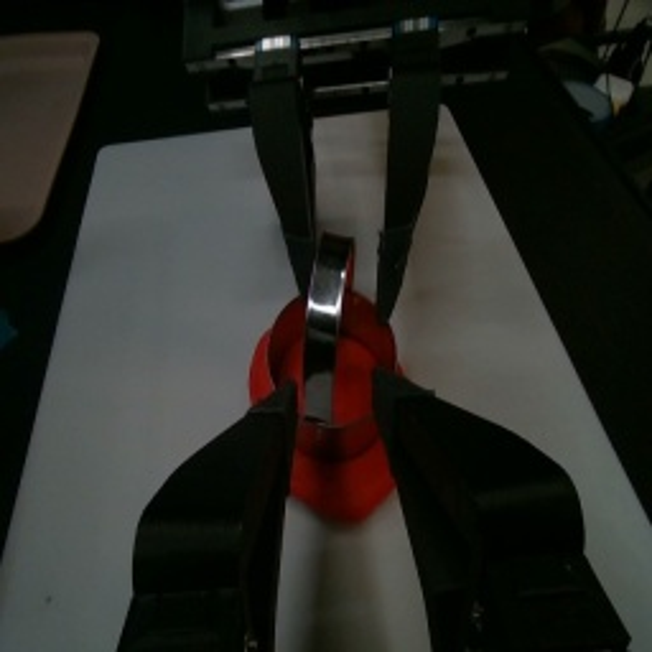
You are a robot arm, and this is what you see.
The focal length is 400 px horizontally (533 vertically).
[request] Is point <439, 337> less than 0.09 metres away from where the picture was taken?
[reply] No
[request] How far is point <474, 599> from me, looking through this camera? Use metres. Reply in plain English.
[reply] In camera coordinates, point <474, 599> has a depth of 0.075 metres.
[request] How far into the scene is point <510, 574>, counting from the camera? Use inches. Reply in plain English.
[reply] Point <510, 574> lies at roughly 2.8 inches from the camera.
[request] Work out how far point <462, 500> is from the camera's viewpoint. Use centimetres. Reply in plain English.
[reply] In camera coordinates, point <462, 500> has a depth of 7.7 centimetres.
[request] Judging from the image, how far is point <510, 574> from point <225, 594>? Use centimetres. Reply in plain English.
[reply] Point <510, 574> and point <225, 594> sit about 5.1 centimetres from each other.
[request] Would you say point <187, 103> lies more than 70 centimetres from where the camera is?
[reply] No
